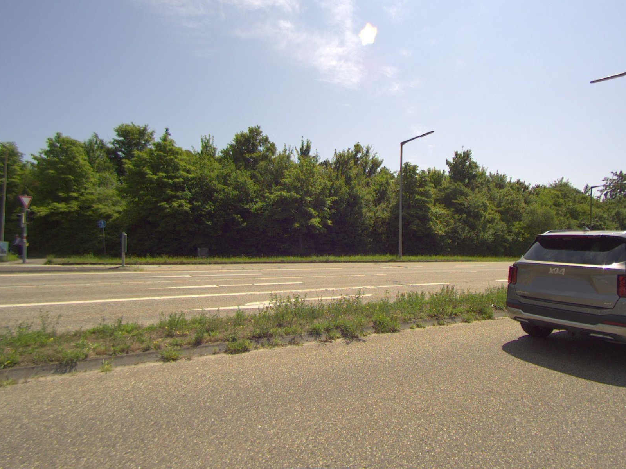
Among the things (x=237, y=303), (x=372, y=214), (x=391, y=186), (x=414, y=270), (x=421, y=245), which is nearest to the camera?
(x=237, y=303)

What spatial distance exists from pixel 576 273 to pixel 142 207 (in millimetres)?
28046

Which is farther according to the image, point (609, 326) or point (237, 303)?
point (237, 303)

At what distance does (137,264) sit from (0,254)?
1247 cm

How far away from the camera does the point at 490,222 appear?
132 feet

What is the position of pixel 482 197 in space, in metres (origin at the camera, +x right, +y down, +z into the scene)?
(18.87, -3.98, 42.56)

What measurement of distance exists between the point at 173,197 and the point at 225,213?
151 inches

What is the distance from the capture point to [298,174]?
29.5 metres

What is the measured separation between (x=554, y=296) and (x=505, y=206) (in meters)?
44.4

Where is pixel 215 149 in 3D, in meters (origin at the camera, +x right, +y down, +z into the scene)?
(-9.07, -7.59, 36.15)

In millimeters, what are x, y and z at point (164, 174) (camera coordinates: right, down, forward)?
(-11207, -4330, 29178)

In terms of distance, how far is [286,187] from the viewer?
30350 millimetres

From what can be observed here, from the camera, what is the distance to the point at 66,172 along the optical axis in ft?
101

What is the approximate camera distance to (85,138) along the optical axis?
36111mm

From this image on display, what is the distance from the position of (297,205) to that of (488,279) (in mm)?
24647

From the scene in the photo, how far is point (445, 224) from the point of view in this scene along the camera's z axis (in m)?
36.5

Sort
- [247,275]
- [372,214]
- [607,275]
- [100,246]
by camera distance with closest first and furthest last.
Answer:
1. [607,275]
2. [247,275]
3. [100,246]
4. [372,214]

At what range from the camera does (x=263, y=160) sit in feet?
119

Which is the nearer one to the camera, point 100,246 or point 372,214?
point 100,246

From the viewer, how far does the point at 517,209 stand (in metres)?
46.6

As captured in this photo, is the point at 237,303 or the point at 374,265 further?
the point at 374,265

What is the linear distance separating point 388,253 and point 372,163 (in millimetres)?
15139

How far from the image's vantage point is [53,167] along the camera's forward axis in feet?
102
